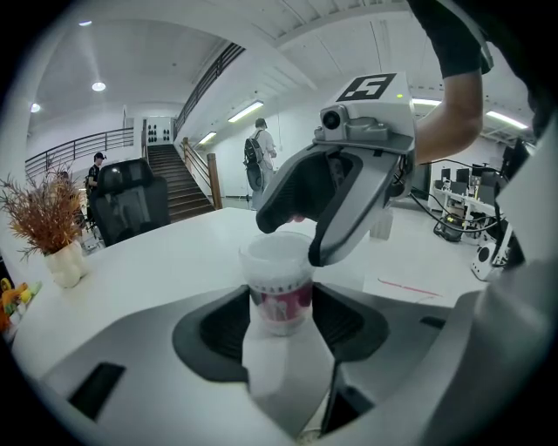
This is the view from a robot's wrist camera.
At what distance from the camera does the spot at pixel column 384, row 226 appear? [metres] Leave out the unit.

1.73

Relative to the camera, is the spot at pixel column 246, row 132 farther off than the spot at pixel column 175, row 293? True or false?

true

Report the depth difference of the spot at pixel column 192, row 213 with respect to the spot at pixel column 191, row 266. [metres] Leave out the unit.

2.39

What's the depth to the spot at pixel column 358, row 142? [metres] Leave out the unit.

0.09

Now find how far the spot at pixel column 175, row 293 is from the spot at pixel column 358, row 142. [metres] Leave out the unit.

0.28

Please tell me the depth of the spot at pixel column 291, row 117 as seen from the camera. [metres] Leave out the unit.

2.54

